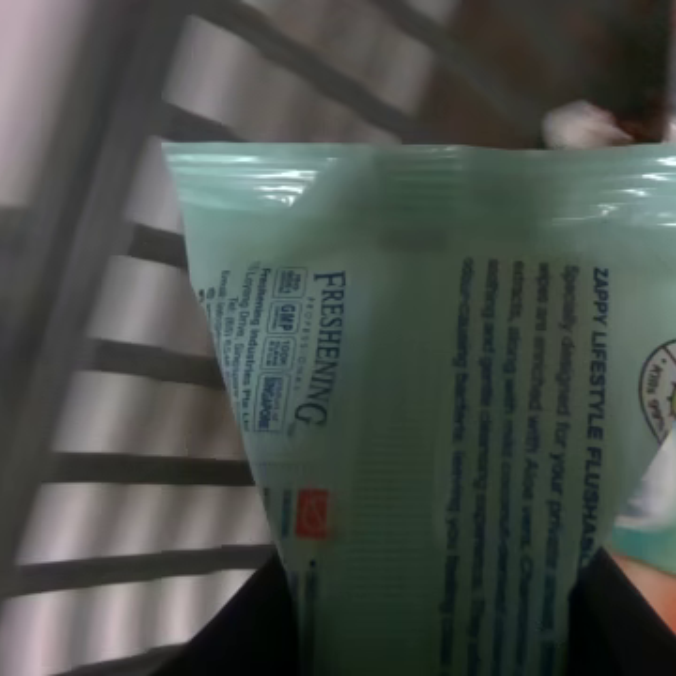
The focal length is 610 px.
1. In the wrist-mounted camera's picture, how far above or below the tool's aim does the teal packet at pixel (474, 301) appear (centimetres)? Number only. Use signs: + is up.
4.7
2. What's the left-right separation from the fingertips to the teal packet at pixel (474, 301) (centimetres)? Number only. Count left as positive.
-0.9
